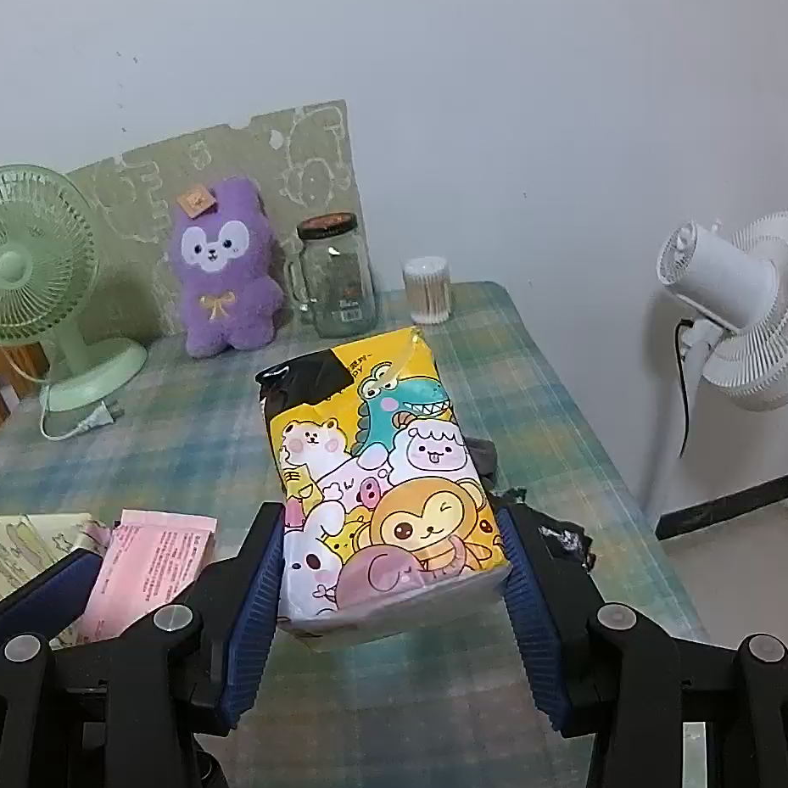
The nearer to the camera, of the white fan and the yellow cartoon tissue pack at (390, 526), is the yellow cartoon tissue pack.
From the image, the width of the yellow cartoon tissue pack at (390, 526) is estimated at 44 mm.
